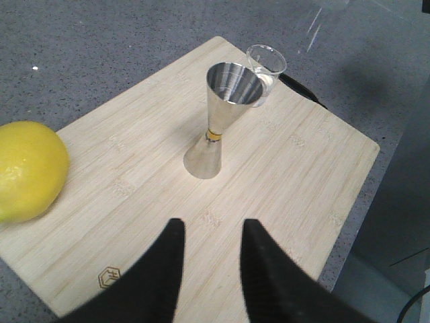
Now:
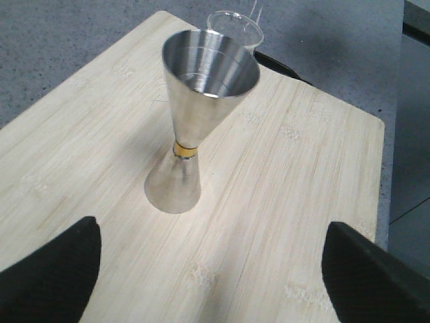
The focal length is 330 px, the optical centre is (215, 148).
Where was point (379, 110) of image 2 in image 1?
[383, 138]
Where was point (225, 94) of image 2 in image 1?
[241, 102]
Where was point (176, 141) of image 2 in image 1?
[208, 129]
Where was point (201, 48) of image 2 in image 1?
[231, 73]
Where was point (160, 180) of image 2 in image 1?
[194, 154]
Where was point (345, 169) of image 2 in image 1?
[334, 175]
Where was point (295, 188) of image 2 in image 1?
[290, 180]
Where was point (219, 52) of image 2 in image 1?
[241, 76]
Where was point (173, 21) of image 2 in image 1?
[225, 45]
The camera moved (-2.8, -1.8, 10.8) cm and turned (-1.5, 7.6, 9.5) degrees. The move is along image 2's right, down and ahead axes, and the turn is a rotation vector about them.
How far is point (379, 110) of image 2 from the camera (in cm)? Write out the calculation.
In image 1: (383, 138)
Lens distortion: small
With the camera's turn undone = (383, 138) rotated by (1.5, -7.6, -9.5) degrees = (327, 108)
Shift in x = 327 − 379 = -52 px
Pixels from centre = 327 − 215 = 112 px
Depth = (focal length × move right − pixels from centre × move ahead) ÷ shift = (330 × (-2.8) − 112 × 10.8) ÷ (-52) = (-924 − 1209.6) ÷ (-52) = -2133.6 ÷ (-52) = 41.0 cm
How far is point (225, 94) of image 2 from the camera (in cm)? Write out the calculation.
In image 1: (241, 102)
Lens distortion: small
With the camera's turn undone = (241, 102) rotated by (1.5, -7.6, -9.5) degrees = (189, 93)
Shift in x = 189 − 225 = -36 px
Pixels from centre = 189 − 215 = -26 px
Depth = (focal length × move right − pixels from centre × move ahead) ÷ shift = (330 × (-2.8) − (-26) × 10.8) ÷ (-36) = (-924 − (-280.8)) ÷ (-36) = -643.2 ÷ (-36) = 17.9 cm
